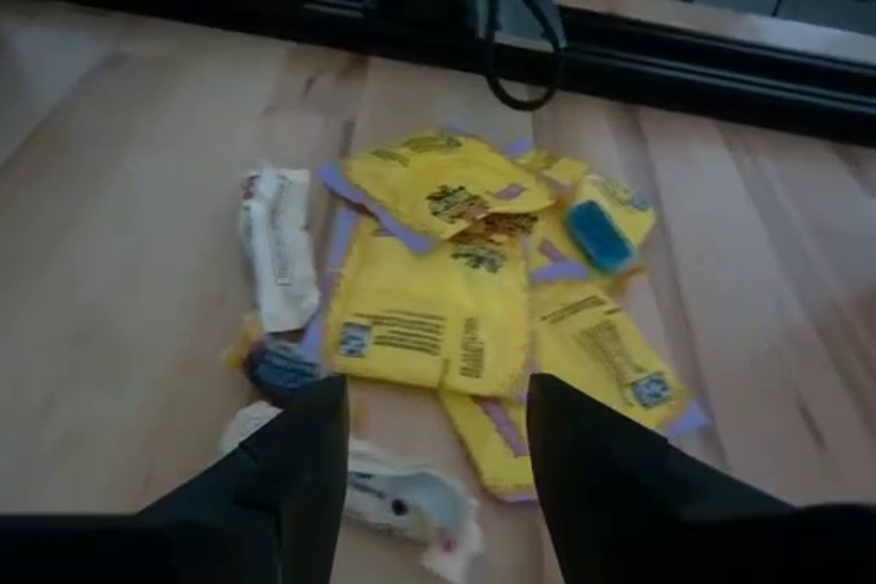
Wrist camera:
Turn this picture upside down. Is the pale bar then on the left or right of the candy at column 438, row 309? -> Right
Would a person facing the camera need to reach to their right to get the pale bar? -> Yes
